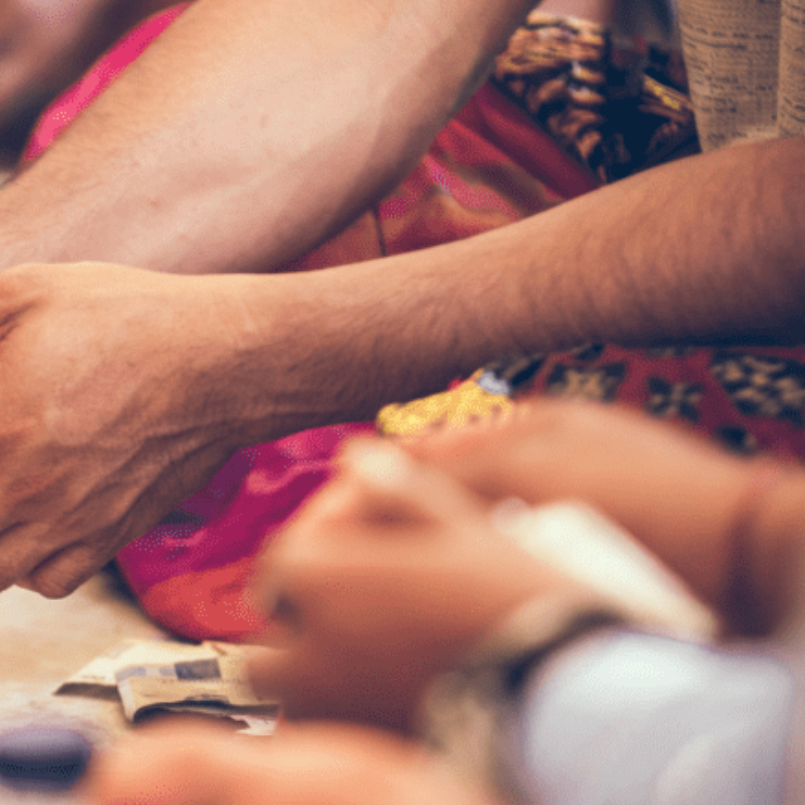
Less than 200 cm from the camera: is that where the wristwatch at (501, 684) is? yes
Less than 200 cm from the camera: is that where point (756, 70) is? yes
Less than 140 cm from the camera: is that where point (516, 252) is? yes
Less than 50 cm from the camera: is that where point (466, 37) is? no
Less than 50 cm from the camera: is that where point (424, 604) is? no
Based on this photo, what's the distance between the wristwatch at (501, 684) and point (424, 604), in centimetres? The distance from the wristwatch at (501, 684) to point (424, 604) is 3 cm.
